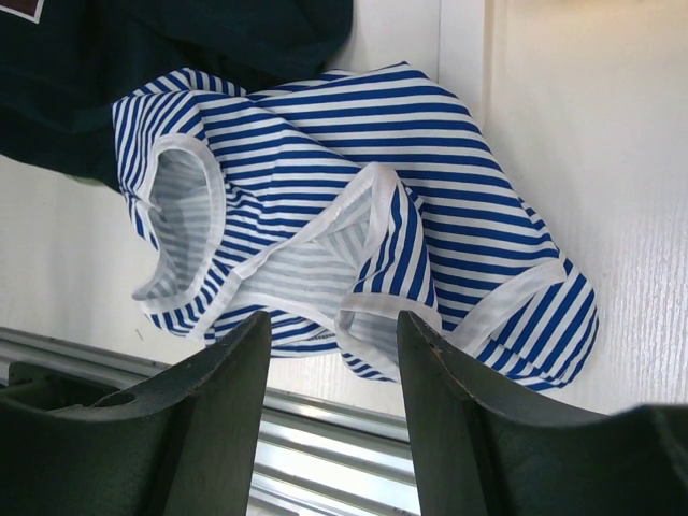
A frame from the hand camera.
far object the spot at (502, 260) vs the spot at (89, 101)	the spot at (89, 101)
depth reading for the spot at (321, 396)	13.4 inches
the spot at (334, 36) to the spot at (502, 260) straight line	8.4 inches
